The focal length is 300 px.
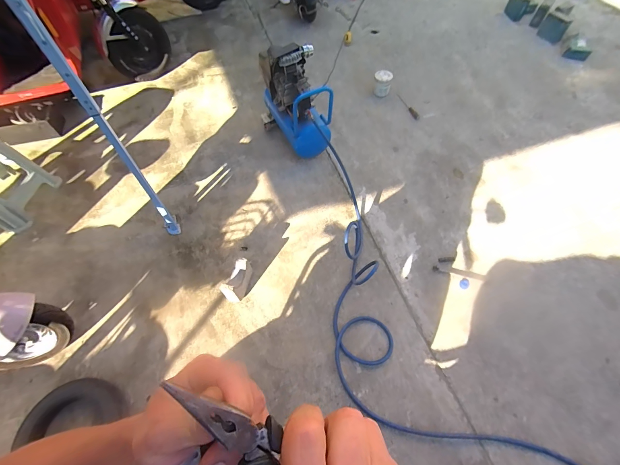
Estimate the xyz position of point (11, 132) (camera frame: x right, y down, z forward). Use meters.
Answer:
(-1.561, -0.522, 1.548)

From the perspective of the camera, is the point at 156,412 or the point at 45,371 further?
the point at 45,371

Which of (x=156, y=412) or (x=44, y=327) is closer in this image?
(x=156, y=412)

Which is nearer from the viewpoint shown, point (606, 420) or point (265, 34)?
point (606, 420)

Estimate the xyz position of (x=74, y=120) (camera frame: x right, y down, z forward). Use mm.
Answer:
(-1309, -620, 1646)

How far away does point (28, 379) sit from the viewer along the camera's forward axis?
1.116m

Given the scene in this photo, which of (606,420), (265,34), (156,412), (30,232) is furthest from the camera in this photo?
(265,34)

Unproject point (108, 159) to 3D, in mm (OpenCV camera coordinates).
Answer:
(-1066, -389, 1571)

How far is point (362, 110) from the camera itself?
1826mm

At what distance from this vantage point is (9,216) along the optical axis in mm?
1355

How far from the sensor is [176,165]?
5.295 ft

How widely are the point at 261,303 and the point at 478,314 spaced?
0.925m

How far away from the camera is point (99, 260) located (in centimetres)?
140.6

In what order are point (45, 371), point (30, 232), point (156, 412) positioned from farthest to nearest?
point (30, 232)
point (45, 371)
point (156, 412)

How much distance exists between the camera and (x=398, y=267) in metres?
1.356

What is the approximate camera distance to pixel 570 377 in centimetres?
107.9

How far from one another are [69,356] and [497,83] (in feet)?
8.978

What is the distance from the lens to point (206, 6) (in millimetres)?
2220

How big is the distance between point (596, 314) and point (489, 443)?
26.58 inches

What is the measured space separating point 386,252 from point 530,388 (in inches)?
28.81

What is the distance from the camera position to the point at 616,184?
1.495m

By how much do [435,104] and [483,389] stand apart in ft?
5.138

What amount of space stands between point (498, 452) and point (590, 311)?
67.1 cm
